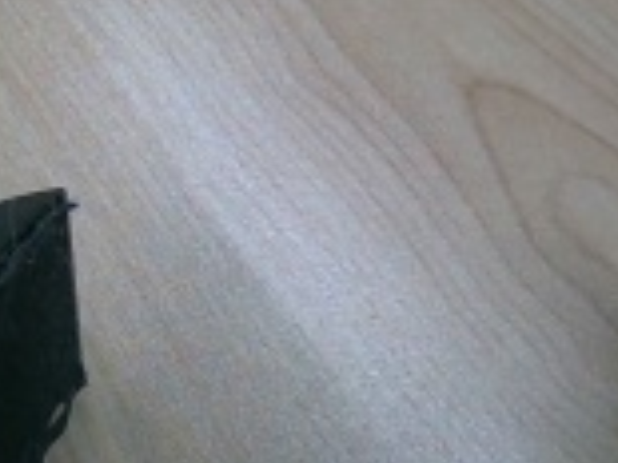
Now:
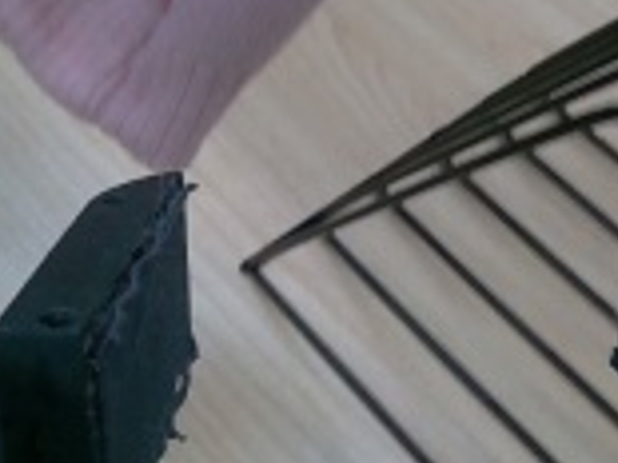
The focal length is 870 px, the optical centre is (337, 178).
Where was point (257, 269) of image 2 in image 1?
out of view
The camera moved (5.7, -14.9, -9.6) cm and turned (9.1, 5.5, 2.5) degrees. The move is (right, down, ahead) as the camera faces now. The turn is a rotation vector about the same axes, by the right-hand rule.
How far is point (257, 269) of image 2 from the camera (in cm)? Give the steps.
In image 1: out of view, so can't triangulate
Depth ≈ 32.0 cm
